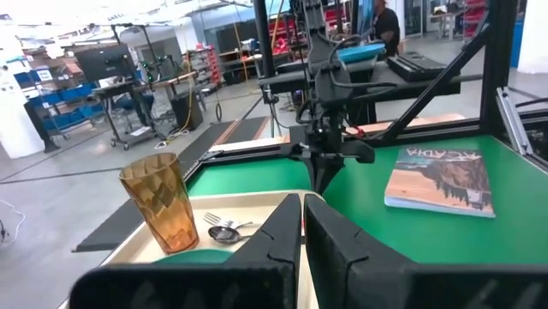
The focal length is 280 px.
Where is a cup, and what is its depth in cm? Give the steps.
Position in the image: (162, 202)
Endpoints: (140, 210), (187, 197)
Size in the image = √((187 - 140)² + (210 - 197)²) = 49 px
True size ≈ 7.6 cm
Depth = focal length · true size / size in the image = 280 · 7.6 / 49 = 43.4 cm
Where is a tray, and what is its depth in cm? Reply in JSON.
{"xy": [256, 202], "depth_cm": 55.3}
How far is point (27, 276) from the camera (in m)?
2.013
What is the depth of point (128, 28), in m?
5.047
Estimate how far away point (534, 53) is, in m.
3.447
